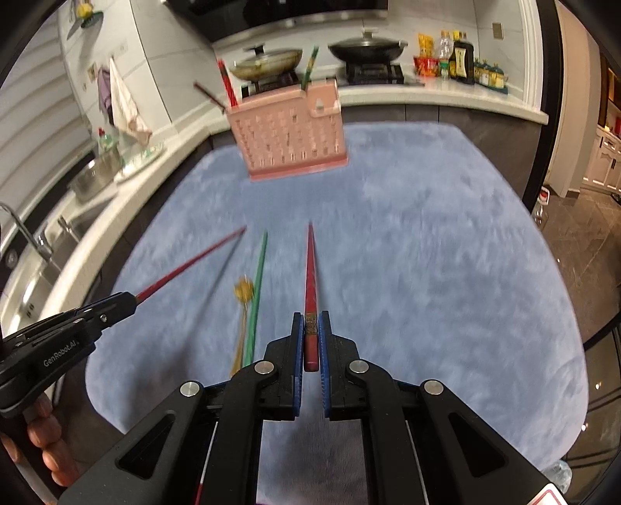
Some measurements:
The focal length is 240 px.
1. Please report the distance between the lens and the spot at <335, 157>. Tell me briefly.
About 15.4 inches.
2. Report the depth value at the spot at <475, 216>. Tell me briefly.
Around 10.6 inches.
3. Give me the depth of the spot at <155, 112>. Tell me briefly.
Maybe 24.9 inches.
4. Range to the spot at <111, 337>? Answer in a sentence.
The spot at <111, 337> sits about 10.2 inches away.
